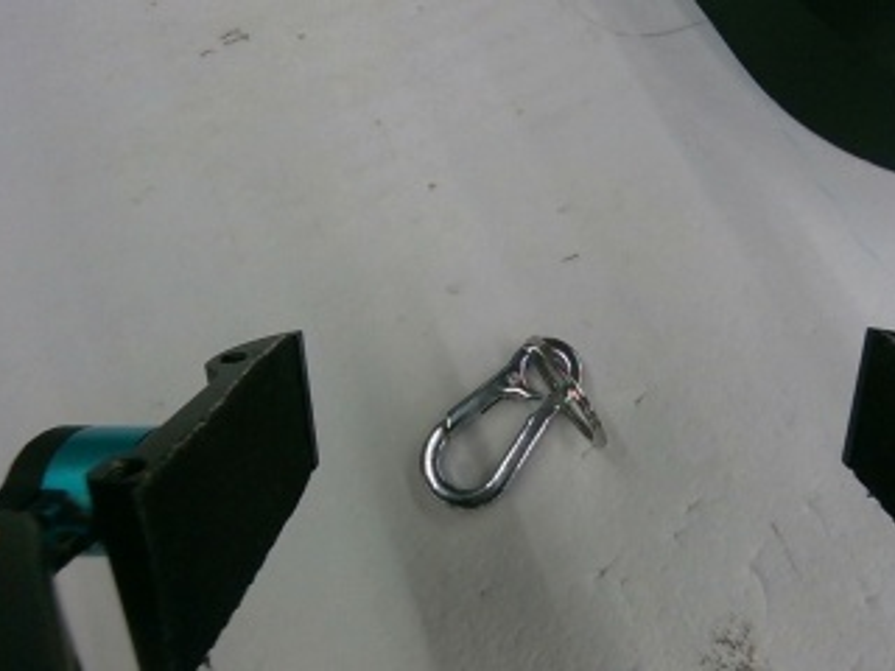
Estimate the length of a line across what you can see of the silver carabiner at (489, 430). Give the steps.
Actual span ≈ 4.3 cm
Opposite edges: (422, 465), (579, 385)
Span in pixels = √((579 - 422)² + (465 - 385)²) = 176 px
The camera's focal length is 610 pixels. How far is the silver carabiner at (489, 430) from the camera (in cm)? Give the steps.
Distance = focal length · actual span / span in pixels = 610 · 4.3 / 176 = 14.9 cm
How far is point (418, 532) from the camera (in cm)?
14.4
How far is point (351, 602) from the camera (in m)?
0.139
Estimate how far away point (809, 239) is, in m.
0.168
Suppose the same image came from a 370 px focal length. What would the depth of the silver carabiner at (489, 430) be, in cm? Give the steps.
Distance = focal length · actual span / span in pixels = 370 · 4.3 / 176 = 9.0 cm
